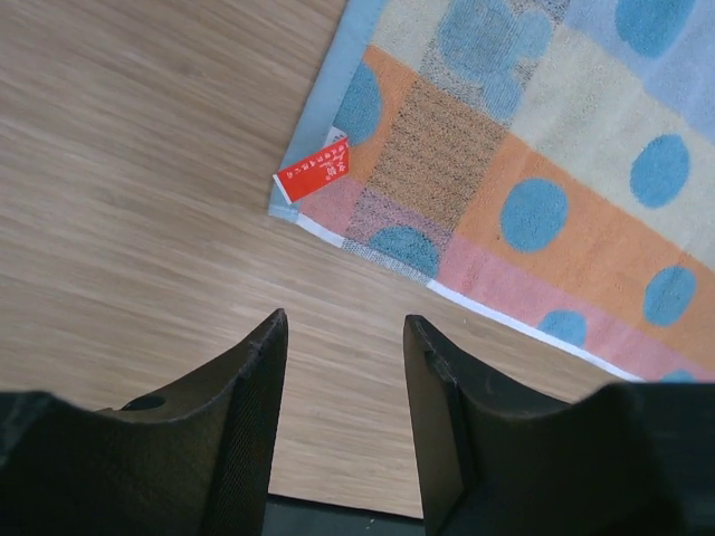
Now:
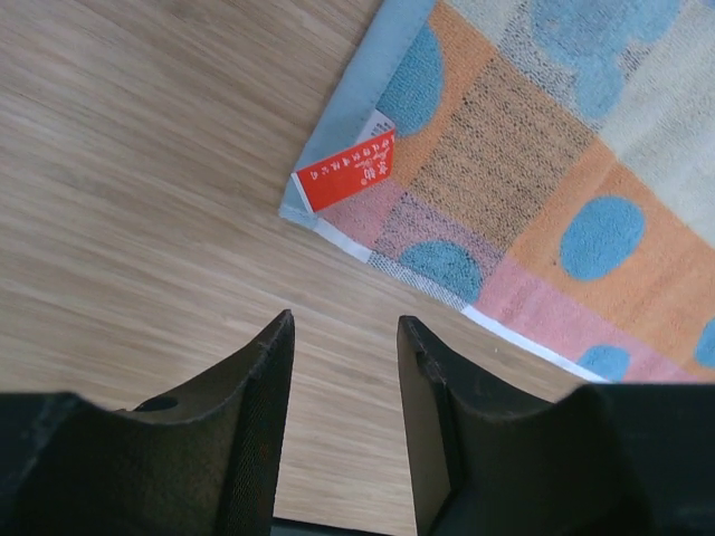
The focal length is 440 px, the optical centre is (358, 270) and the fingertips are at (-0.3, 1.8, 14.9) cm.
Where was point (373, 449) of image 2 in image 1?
[371, 423]
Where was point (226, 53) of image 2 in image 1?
[220, 97]
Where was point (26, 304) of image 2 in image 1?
[76, 301]
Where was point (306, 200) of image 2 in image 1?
[285, 194]
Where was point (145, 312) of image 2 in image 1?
[168, 303]
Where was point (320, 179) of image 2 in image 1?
[294, 177]
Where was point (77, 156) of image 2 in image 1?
[115, 181]
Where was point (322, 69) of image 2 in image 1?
[290, 101]
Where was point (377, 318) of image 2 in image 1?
[357, 298]
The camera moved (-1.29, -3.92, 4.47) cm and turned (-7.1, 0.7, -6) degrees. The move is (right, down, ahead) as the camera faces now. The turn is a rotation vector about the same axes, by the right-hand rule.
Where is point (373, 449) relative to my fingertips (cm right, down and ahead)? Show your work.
Same point in image 1: (371, 423)
Lens distortion: small
With the camera's turn undone = (371, 423) rotated by (7.1, -0.7, 6) degrees = (353, 364)
Parallax in y = 364 − 449 = -85 px
Pixels from centre = 364 − 270 = 94 px
Depth = (focal length × move down − pixels from centre × move ahead) / parallax = (440 × (-3.92) − 94 × 4.47) / (-85) = (-1724.8 − 420.18) / (-85) = -2144.98 / (-85) = 25.2 cm
Right of the camera = (x − centre x) × depth / focal length = (373 − 358) × 25.2 / 440 = 0.9 cm
Down from the camera = (y − centre y) × depth / focal length = (449 − 270) × 25.2 / 440 = 10.3 cm
Offset = (right, down, depth) − fingertips = (0.9, 10.3, 25.2) − (-0.3, 1.8, 14.9) = (1.2, 8.5, 10.3) cm
Would closing now pinch that exact spot? no
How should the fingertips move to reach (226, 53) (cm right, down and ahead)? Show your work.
Same point in image 1: (220, 97)
Lens distortion: small
With the camera's turn undone = (220, 97) rotated by (7.1, -0.7, 6) degrees = (228, 15)
Parallax in y = 15 − 53 = -38 px
Pixels from centre = 15 − 270 = -255 px
Depth = (focal length × move down − pixels from centre × move ahead) / parallax = (440 × (-3.92) − (-255) × 4.47) / (-38) = (-1724.8 − (-1139.85)) / (-38) = -584.95 / (-38) = 15.4 cm
Right of the camera = (x − centre x) × depth / focal length = (226 − 358) × 15.4 / 440 = -4.6 cm
Down from the camera = (y − centre y) × depth / focal length = (53 − 270) × 15.4 / 440 = -7.6 cm
Offset = (right, down, depth) − fingertips = (-4.6, -7.6, 15.4) − (-0.3, 1.8, 14.9) = (-4.3, -9.4, 0.5) cm
Would closing now pinch that exact spot? no
